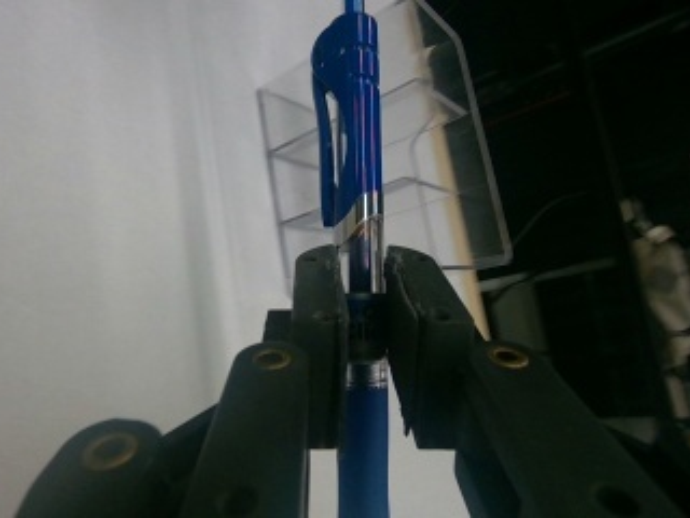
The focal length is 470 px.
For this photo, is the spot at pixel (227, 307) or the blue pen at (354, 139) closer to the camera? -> The closer one is the blue pen at (354, 139).
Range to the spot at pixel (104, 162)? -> It's roughly 18 cm from the lens.
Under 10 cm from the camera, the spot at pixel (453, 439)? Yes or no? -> Yes
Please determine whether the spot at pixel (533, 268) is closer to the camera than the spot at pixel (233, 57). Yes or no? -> No
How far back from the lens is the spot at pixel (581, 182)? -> 184 cm.
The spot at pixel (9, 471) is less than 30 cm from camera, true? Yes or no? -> Yes
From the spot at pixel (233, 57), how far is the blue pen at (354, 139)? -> About 20 cm, straight-line.
